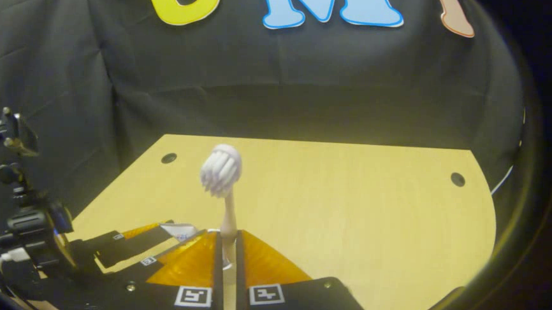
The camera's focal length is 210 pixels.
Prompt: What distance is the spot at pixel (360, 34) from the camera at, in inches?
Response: It's about 15.4 in away.

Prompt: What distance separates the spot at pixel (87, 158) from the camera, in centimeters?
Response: I'd say 61.2 cm.

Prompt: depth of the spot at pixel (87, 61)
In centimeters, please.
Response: About 52.5 cm from the camera.

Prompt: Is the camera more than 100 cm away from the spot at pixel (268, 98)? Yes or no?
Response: no

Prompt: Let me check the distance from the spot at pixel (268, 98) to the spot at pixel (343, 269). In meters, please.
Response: I'd say 0.556 m.

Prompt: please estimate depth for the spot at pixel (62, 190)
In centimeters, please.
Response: About 49.0 cm from the camera.

